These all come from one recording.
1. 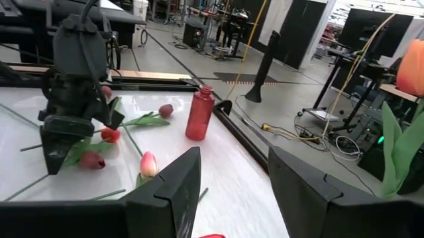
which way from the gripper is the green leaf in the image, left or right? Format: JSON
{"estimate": "left"}
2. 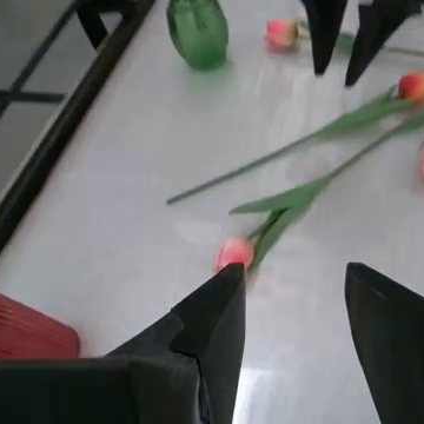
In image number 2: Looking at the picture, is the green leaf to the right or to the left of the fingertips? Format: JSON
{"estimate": "right"}
